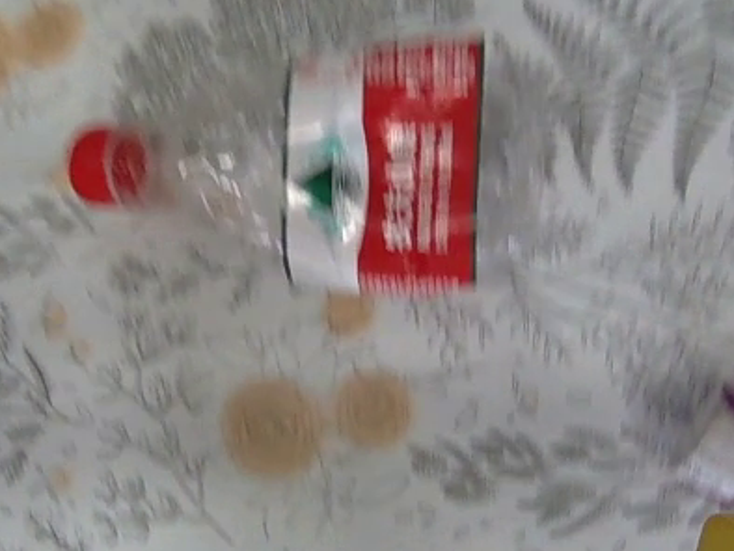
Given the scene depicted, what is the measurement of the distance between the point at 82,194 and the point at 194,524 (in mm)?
135

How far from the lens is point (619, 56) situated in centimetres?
26.9

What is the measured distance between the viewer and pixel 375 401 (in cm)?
27.3

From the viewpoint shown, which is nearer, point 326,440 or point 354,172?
point 354,172

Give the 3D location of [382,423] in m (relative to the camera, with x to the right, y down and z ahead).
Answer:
(0.006, 0.055, 0.272)

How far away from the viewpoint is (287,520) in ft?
0.903

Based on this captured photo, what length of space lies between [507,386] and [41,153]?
0.221 metres

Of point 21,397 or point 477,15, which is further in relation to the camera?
point 21,397

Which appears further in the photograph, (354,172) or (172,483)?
(172,483)

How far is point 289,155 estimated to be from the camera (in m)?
0.241

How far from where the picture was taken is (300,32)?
11.58 inches

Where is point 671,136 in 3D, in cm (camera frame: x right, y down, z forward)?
(10.7, -4.9, 26.2)

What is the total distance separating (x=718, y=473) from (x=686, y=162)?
0.108 meters

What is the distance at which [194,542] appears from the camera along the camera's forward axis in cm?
28.2

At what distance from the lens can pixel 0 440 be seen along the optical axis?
30.3 cm

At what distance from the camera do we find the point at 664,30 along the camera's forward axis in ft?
0.875

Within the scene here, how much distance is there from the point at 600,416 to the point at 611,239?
6.2cm

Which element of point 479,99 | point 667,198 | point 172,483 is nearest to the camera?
point 479,99

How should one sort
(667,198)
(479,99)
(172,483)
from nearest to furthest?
(479,99)
(667,198)
(172,483)

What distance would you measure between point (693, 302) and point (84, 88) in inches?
10.21

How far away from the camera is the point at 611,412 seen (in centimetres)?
25.7

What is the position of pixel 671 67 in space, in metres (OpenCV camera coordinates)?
(0.108, -0.074, 0.265)

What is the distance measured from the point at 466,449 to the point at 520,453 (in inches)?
0.75
